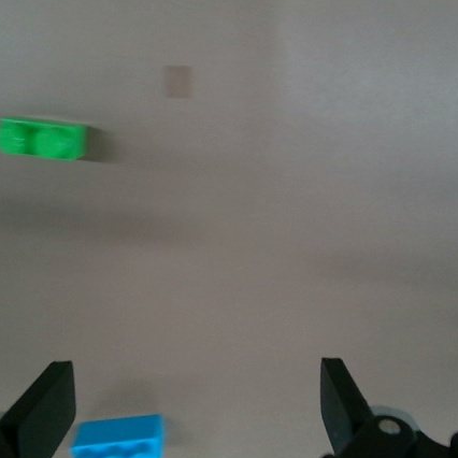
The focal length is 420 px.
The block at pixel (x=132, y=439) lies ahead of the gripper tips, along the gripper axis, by 27.9 centimetres.
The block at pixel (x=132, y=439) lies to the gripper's left.
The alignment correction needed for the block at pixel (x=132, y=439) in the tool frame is 9.4 centimetres left and 21.9 centimetres down.
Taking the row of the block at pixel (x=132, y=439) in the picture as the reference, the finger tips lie above it.
